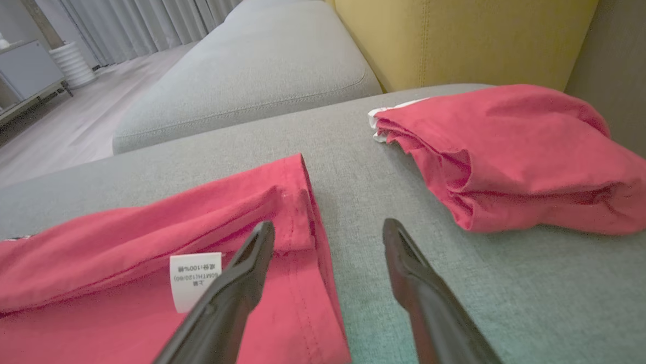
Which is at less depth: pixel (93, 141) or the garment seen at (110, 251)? garment seen at (110, 251)
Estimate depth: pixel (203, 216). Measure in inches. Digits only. 6.1
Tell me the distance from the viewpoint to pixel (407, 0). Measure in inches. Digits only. 16.9
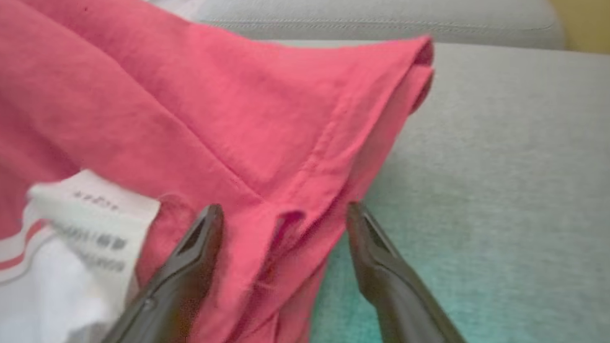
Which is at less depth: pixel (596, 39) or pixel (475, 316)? pixel (475, 316)
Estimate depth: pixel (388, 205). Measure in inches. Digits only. 5.2
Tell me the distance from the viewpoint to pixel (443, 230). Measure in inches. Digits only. 4.8
